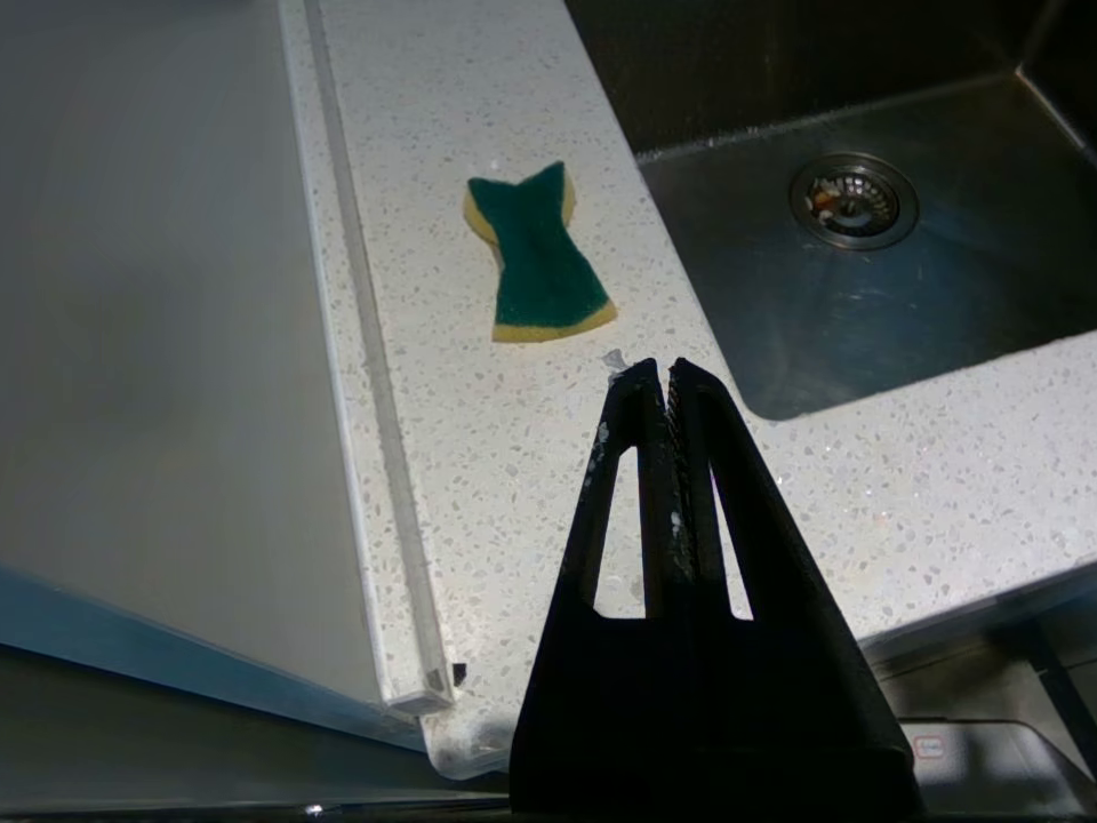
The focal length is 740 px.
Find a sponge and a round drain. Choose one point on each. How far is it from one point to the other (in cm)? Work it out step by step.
Sponge: at (557, 304), depth ≈ 35.4 cm
Round drain: at (856, 207), depth ≈ 67.6 cm
Gap across the image ≈ 29.6 cm
Depth gap = 67.6 − 35.4 = 32.2 cm
Total distance = √(gap across the image² + depth gap²) = √(29.6² + 32.2²) = 43.7 cm
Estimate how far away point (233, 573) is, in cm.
16.1
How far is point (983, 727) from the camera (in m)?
0.905
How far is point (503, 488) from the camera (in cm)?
32.7
